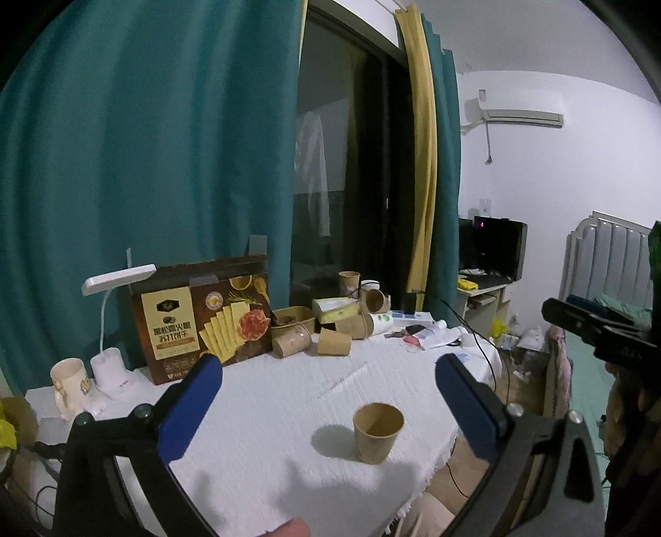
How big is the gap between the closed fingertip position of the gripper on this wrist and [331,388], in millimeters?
427

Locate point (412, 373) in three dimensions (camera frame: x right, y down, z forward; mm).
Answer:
(203, 218, 556)

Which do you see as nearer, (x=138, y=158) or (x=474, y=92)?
(x=138, y=158)

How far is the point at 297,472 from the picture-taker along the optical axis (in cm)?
30.2

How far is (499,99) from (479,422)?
259.1 cm

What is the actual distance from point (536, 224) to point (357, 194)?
5.136 ft

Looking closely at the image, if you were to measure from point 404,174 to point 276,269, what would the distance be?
935 millimetres

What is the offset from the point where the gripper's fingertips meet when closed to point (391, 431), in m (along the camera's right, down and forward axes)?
(0.098, 0.196, 0.203)

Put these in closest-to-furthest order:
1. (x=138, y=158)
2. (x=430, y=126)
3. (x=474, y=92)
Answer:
(x=138, y=158)
(x=430, y=126)
(x=474, y=92)

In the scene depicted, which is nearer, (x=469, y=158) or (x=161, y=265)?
(x=161, y=265)

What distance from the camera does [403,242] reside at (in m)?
1.295

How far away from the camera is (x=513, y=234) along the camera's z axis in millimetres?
1505

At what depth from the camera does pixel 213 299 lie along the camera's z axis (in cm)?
52.2

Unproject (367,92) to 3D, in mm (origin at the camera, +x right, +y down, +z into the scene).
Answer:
(247, -1167, 1231)

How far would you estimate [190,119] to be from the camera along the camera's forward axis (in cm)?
46.1

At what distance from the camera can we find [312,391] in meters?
0.502

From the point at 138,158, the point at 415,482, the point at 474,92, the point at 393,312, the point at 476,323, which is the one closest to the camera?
the point at 415,482

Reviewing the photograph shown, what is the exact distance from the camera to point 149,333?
1.410 ft

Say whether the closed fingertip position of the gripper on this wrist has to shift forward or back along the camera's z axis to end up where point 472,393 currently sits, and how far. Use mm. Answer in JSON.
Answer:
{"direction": "back", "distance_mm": 56}

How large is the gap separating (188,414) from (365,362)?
57.4 cm

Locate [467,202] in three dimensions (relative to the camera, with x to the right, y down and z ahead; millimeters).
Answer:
(1278, -724, 1987)

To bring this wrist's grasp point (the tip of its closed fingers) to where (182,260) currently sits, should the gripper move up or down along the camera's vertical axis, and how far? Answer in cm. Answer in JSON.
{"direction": "up", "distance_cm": 8.8}

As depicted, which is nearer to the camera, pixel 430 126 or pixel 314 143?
pixel 430 126

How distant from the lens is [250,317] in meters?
0.597

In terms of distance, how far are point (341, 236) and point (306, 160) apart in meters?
0.575

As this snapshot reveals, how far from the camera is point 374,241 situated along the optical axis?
55.09 inches

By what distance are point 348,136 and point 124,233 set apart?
4.486 feet
